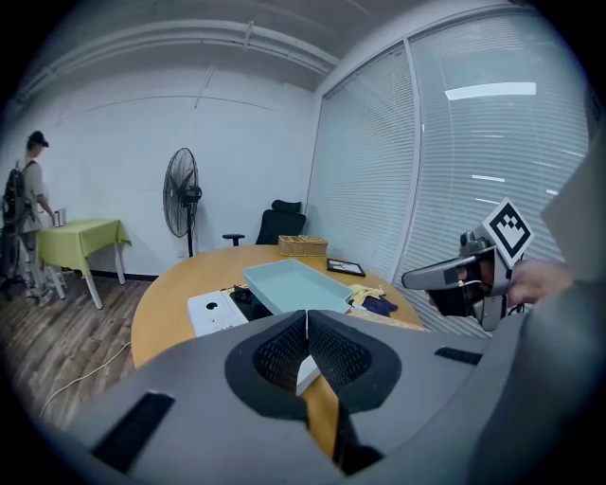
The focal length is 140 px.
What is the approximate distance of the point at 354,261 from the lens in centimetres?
92.0

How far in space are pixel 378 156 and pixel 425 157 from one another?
0.30 meters

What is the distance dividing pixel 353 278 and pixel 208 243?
1.59 metres

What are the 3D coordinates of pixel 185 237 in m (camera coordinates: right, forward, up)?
(-1.272, 1.268, 0.042)

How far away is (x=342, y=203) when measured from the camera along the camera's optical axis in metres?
1.06

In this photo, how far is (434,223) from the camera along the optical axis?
0.48 metres

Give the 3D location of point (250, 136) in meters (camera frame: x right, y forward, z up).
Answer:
(-0.601, 1.330, 1.161)

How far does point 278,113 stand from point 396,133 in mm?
1398

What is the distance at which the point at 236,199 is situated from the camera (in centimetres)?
147.9

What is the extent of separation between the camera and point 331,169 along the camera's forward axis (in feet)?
3.88

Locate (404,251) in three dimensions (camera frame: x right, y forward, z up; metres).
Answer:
(0.484, 0.610, -0.050)

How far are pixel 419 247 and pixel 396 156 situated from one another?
1.612 ft

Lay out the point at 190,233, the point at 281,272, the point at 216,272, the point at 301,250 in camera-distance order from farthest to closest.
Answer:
the point at 190,233, the point at 301,250, the point at 216,272, the point at 281,272

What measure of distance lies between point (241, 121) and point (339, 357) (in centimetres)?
197.6

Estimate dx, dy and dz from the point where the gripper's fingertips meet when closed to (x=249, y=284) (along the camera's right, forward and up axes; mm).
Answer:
(-119, 162, -34)

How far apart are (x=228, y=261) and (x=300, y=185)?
131.8cm

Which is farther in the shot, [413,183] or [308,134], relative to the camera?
[308,134]

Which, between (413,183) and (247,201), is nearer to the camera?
(413,183)

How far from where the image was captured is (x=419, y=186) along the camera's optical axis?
0.53 metres

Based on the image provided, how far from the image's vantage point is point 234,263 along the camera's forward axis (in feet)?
1.99

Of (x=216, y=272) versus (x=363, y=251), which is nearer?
(x=216, y=272)

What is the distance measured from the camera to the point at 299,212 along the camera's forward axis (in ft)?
5.43

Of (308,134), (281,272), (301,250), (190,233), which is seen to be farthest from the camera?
(308,134)

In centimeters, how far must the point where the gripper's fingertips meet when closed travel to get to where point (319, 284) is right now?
23.4

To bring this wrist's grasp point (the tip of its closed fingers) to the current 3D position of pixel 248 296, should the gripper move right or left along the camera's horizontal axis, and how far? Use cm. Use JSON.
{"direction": "left", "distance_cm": 13.3}

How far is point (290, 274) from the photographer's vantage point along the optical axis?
37.2 cm

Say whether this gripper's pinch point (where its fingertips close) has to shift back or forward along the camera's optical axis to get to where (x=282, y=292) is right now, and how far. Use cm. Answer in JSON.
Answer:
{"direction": "forward", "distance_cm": 18.9}
